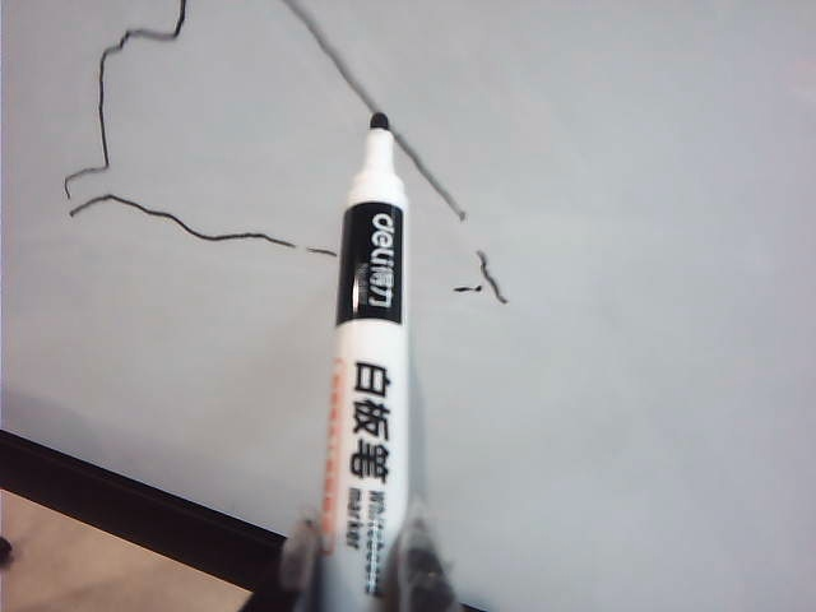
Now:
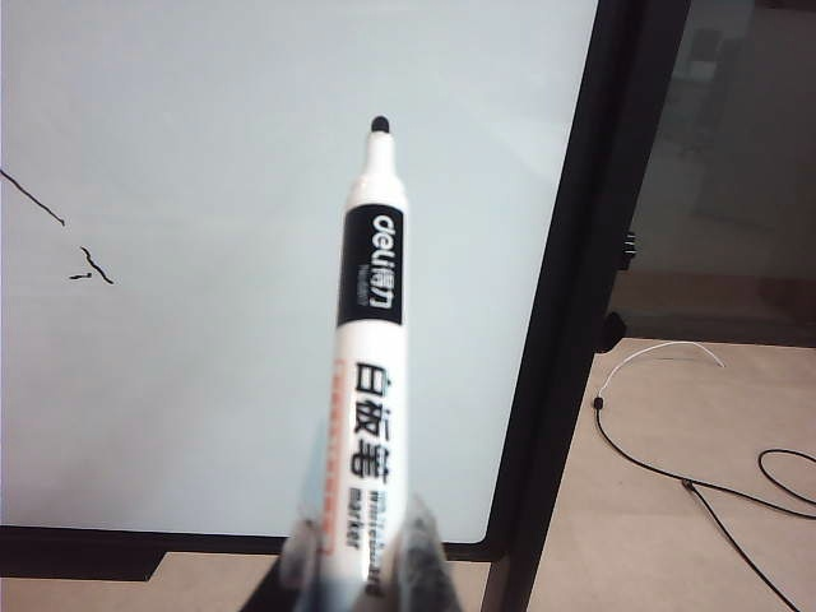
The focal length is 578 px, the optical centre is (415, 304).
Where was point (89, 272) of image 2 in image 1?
[480, 284]
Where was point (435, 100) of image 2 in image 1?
out of view
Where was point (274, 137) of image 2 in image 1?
out of view
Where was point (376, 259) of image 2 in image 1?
moved
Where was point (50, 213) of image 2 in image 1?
[449, 204]
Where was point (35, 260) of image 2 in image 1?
[421, 266]
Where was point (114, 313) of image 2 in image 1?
[501, 344]
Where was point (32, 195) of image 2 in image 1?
[437, 183]
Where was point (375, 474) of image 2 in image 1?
moved
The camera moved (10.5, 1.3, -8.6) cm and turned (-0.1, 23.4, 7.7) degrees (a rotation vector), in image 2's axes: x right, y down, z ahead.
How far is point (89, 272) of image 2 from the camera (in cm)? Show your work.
Match in image 1: (480, 284)
Lens distortion: small
Corrected for the turn = (480, 284) rotated by (0.1, -23.4, -7.7) degrees = (236, 290)
Shift in x = 236 - 89 = 147 px
Pixels from centre = 236 - 415 = -179 px
Depth = (focal length · move right - pixels from centre · move ahead) / shift = (578 · 10.5 - (-179) · (-8.6)) / 147 = (6069 - 1539.4) / 147 = 4529.6 / 147 = 30.8 cm
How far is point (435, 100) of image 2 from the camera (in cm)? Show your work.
Match in image 1: out of view, so can't triangulate
Estimated depth ≈ 27.8 cm
